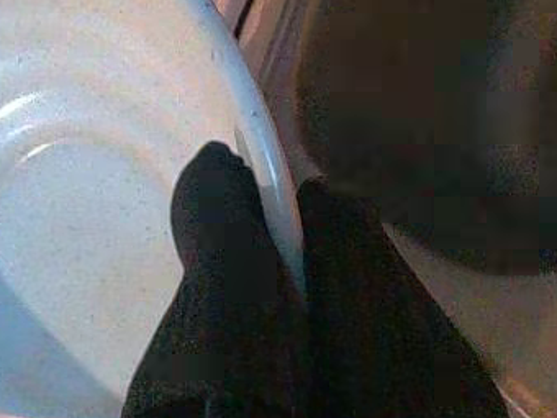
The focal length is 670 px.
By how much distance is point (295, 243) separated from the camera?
0.077 metres

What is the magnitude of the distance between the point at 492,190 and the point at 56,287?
1.000ft

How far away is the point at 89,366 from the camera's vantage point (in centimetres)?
14.4

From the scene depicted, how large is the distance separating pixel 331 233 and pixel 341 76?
1.176 feet

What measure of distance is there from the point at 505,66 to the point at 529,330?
0.983 feet

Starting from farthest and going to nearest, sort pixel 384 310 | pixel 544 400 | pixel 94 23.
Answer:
pixel 544 400, pixel 94 23, pixel 384 310

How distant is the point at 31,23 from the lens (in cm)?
12.9

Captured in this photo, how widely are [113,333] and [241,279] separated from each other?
0.081 m

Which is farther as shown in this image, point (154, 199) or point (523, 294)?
point (523, 294)

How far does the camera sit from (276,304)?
0.222 feet

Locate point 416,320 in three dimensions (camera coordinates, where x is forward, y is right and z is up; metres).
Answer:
(0.070, 0.014, -0.011)

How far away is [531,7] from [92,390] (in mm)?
408

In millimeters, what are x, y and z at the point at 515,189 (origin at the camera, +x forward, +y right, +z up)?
(403, 140, 12)

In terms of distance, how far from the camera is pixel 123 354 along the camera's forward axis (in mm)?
140

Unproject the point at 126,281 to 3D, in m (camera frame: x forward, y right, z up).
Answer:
(0.137, -0.032, -0.015)

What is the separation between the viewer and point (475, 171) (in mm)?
410

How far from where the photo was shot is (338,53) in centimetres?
42.8

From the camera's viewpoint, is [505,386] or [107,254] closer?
[107,254]

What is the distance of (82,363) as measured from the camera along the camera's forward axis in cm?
14.5

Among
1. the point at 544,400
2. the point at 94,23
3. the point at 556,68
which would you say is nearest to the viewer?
the point at 94,23

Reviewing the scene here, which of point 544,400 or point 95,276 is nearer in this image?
point 95,276

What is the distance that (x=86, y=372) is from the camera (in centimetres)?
14.4

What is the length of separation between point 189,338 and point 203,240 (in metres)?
0.013
